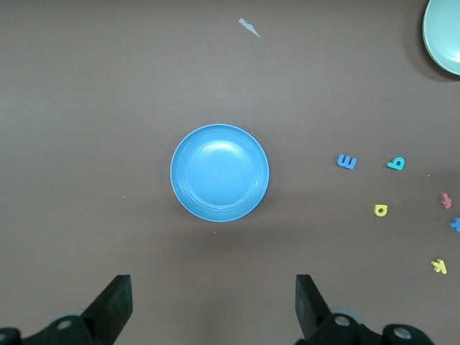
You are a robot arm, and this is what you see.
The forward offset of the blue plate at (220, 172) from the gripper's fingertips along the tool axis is 16.3 in.
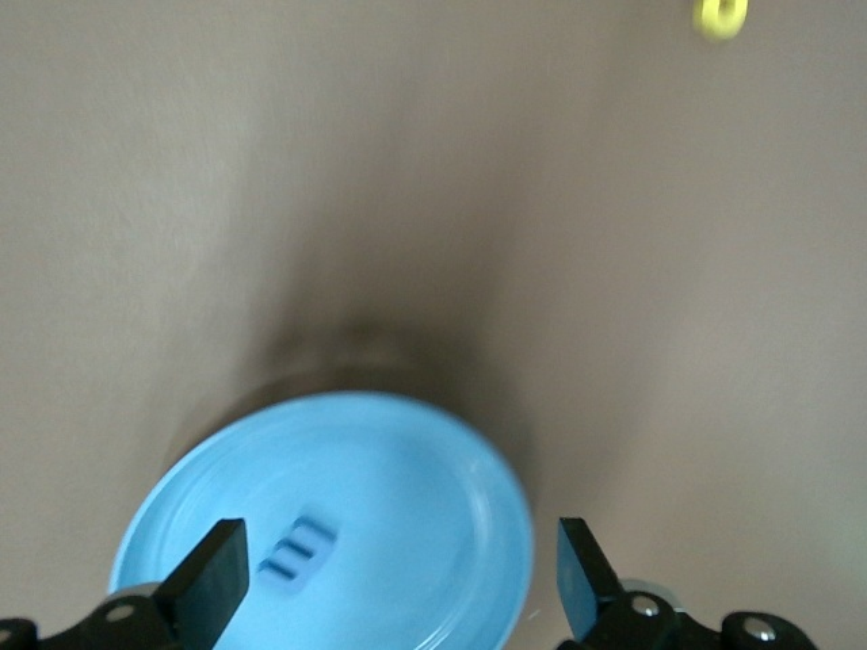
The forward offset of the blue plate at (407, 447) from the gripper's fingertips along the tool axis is 3.8 in.
